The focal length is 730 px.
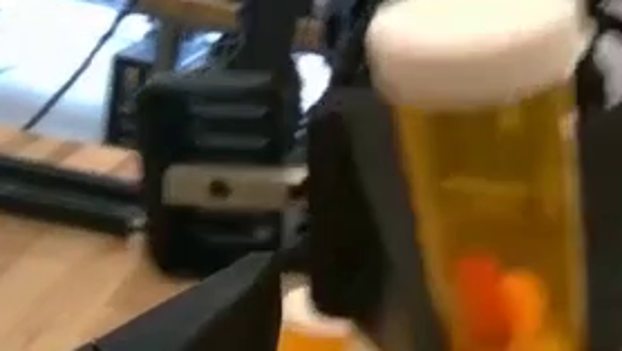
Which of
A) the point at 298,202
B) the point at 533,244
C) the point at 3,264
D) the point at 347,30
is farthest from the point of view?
the point at 3,264

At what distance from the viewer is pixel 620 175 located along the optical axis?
5.71 inches

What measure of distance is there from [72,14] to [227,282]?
4.265 meters

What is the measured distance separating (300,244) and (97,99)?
345.3 centimetres

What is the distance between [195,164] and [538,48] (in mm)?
126

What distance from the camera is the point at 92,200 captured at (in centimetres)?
63.3

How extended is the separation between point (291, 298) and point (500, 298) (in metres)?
0.349

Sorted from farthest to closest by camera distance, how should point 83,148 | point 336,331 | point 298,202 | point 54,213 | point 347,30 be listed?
point 83,148 → point 54,213 → point 336,331 → point 347,30 → point 298,202

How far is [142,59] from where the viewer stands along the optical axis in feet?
8.386

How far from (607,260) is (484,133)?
5.7cm

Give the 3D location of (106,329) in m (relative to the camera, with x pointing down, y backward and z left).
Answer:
(0.099, -0.495, 0.129)

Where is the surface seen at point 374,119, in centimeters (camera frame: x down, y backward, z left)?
(-1.2, -15.8, -1.4)

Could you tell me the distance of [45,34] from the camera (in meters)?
4.096

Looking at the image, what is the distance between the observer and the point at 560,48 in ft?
0.254

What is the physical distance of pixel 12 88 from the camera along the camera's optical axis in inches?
135.05

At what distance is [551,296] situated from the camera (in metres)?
0.097

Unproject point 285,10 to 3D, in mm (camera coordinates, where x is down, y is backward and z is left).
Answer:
(-120, -529, 16)

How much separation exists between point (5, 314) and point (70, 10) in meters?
3.867

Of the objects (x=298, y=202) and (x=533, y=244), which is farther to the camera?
(x=298, y=202)

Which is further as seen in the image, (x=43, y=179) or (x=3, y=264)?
(x=43, y=179)

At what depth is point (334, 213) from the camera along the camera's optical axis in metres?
0.167

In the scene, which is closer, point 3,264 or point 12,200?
point 3,264

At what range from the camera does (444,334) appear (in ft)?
0.373
